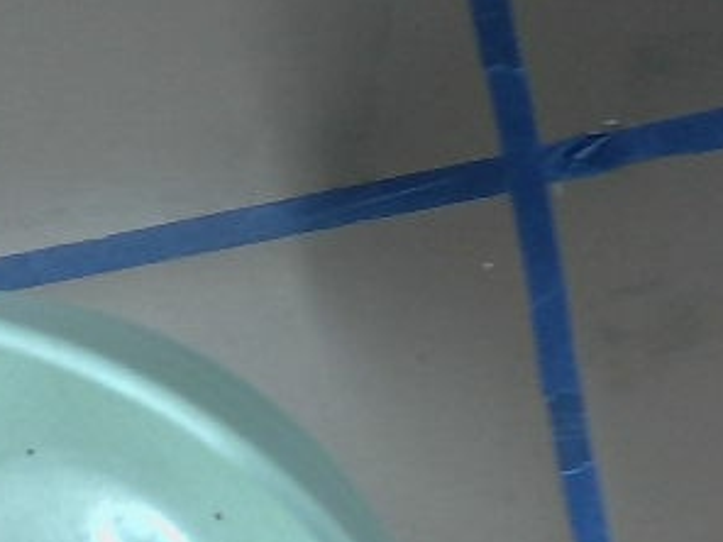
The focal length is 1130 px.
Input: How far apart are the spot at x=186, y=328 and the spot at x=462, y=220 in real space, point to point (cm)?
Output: ~8.3cm
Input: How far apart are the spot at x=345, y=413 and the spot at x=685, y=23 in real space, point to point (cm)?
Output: ~13.6cm
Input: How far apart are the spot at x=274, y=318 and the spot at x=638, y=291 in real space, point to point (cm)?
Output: ~9.9cm
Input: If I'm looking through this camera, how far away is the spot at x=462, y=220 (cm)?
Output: ~30.1cm
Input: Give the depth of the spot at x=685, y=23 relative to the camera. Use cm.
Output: ~28.5cm
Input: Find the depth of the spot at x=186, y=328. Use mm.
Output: ~318mm
